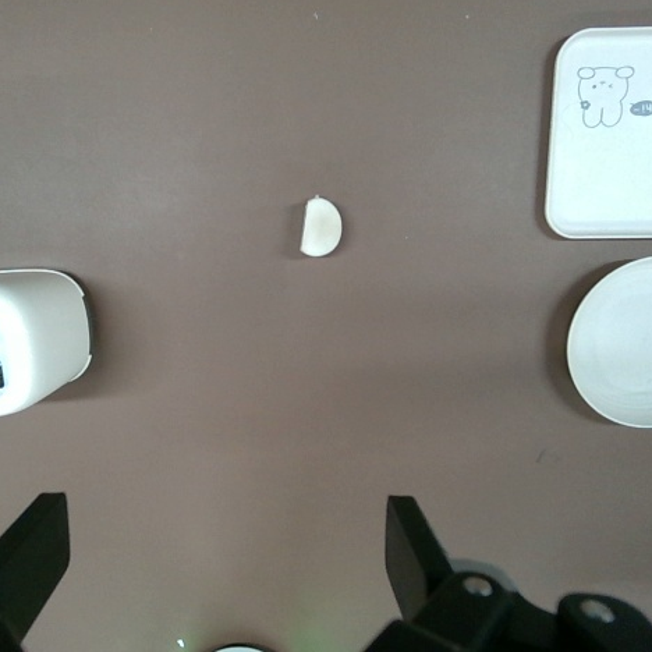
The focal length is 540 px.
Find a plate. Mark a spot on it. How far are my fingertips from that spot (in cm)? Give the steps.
Where the fingertips would meet: pixel (226, 527), depth ~ 16.4 cm
Plate: pixel (635, 332), depth ~ 62.5 cm
Forward = object depth - fingertip depth = 62.5 - 16.4 = 46.1 cm
Right of the fingertips ~ 44.9 cm
Down from the fingertips ~ -5.2 cm
Straight-line distance = sqrt(forward**2 + right**2 + down**2) = sqrt(46.1**2 + 44.9**2 + (-5.2)**2) = 64.6 cm
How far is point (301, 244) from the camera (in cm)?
61.8
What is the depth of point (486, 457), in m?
0.659
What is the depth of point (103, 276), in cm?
63.6
